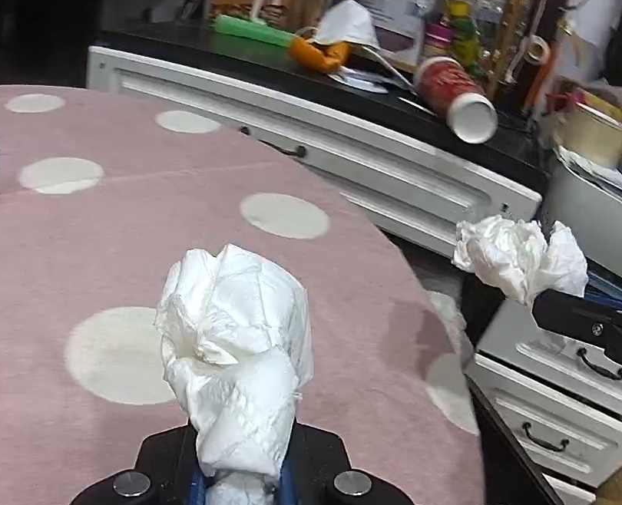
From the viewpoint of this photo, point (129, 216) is 12.6 inches away.
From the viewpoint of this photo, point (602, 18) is 29.9 inches away.
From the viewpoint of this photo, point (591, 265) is 24.1 inches away.
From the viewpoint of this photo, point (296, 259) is 12.9 inches away.
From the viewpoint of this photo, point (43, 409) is 7.0 inches away.
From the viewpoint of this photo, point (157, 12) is 44.5 inches away.
